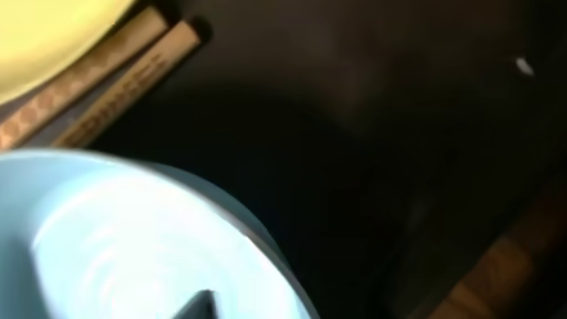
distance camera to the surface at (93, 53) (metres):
0.117
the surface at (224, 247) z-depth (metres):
0.123
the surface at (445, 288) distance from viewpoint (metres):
0.129
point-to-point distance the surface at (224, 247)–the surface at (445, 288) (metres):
0.070
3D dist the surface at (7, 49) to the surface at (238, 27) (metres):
0.068
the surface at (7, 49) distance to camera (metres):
0.120
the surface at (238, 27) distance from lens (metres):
0.120
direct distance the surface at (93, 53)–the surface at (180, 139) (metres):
0.034
